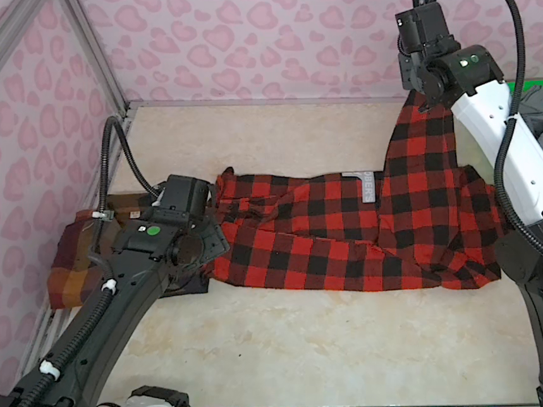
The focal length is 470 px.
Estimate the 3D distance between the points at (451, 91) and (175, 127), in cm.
77.7
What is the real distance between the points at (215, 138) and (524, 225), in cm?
77.7
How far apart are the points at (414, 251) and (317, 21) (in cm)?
55.2
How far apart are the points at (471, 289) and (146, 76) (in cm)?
90.8
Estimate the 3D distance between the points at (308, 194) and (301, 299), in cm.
22.2
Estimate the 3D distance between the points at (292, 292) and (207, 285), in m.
0.166
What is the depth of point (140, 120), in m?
1.205
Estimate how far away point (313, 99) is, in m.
1.254
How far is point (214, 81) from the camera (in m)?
1.216
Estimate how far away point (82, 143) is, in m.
1.097
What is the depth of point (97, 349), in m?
0.453
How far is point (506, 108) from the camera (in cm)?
59.3
